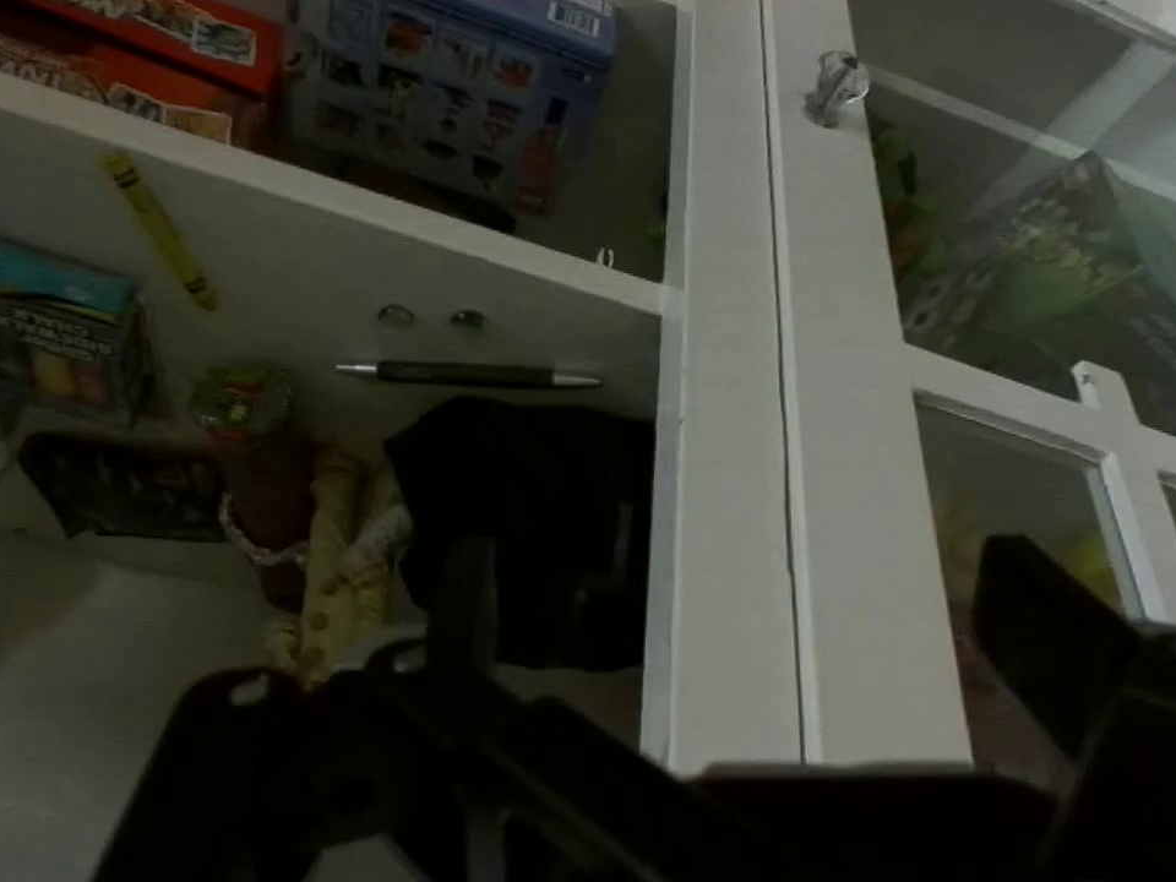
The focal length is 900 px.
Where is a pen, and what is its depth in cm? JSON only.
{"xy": [467, 376], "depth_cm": 45.0}
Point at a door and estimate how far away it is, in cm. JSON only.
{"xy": [865, 430], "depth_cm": 35.6}
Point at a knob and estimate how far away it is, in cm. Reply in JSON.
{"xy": [838, 88], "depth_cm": 46.1}
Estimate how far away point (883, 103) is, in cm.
61.3
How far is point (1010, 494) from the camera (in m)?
0.483
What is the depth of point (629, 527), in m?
0.445
